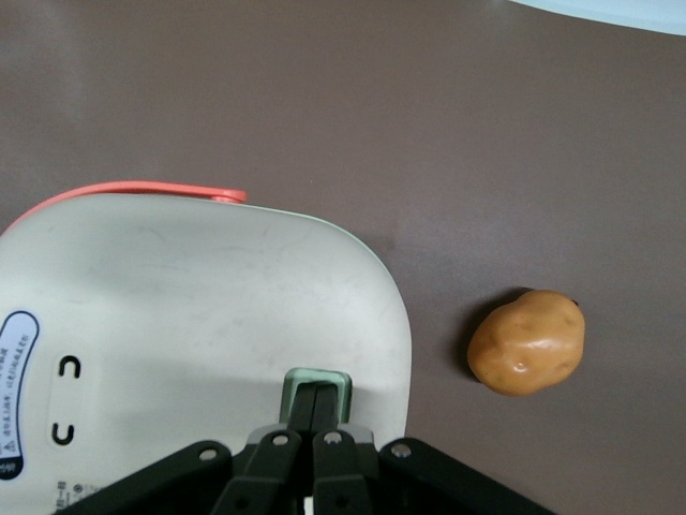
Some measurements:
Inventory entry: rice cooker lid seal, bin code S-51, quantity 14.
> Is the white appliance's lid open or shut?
Shut
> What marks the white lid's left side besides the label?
Two dark U-shaped marks
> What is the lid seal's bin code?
The lid seal's bin code is S-51.
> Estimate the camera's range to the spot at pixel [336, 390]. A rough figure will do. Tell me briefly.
It's 0.15m away.
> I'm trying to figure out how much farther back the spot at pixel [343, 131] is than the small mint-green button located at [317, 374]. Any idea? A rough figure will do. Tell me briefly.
About 0.18m further away.
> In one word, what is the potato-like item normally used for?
Eating
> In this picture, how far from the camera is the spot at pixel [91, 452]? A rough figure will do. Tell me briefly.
Approximately 0.16m.
